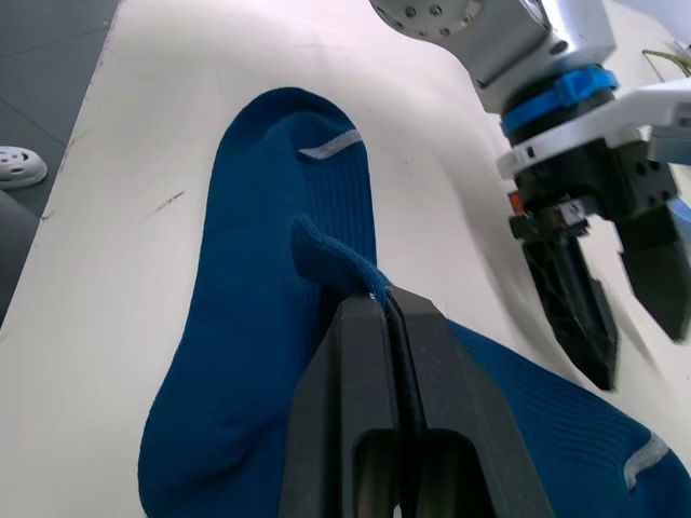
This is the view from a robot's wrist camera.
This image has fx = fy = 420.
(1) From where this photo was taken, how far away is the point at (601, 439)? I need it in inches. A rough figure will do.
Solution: 7 in.
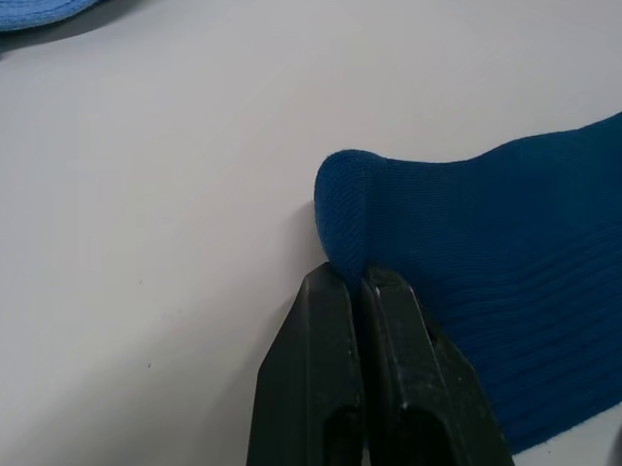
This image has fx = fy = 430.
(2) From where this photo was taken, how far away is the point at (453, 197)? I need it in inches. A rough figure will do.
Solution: 5 in.
